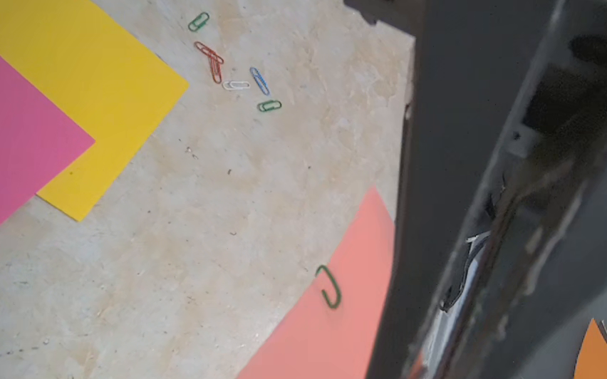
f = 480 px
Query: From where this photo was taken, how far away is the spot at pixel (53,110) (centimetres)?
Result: 35.6 cm.
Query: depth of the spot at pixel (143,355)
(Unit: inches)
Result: 13.1 in.
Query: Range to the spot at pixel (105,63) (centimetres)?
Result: 38.7 cm.
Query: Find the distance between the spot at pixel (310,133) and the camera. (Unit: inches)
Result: 18.9 in.
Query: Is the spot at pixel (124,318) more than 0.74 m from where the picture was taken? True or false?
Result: False.
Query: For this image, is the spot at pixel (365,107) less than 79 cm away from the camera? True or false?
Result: True.
